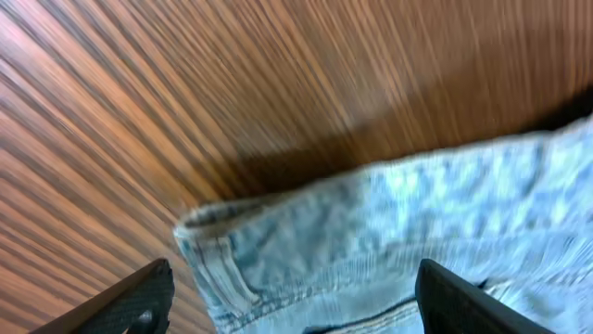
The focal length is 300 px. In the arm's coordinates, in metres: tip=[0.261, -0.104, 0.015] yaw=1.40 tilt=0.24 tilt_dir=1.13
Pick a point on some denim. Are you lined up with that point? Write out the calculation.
Denim: at (303, 256)
Going straight down, the gripper lands at: (283, 236)
Offset right in the image ≈ 0.008 m
Offset up in the image ≈ -0.011 m
Image right, in the arm's axes = (cos(yaw), sin(yaw)) = (cos(1.40), sin(1.40)) = (0.170, 0.985)
Image up, in the arm's axes = (-sin(yaw), cos(yaw)) = (-0.985, 0.170)
Move = offset right × image right + offset up × image up = 0.008 × (0.170, 0.985) + (-0.011) × (-0.985, 0.170) = (0.012, 0.006) m
Target = tip + move = (0.261, -0.104) + (0.012, 0.006) = (0.273, -0.098) m
Length of the move = √(0.012² + 0.006²) = 0.013 m
Lined up (within 0.02 m)? 0.013 < 0.02, so yes
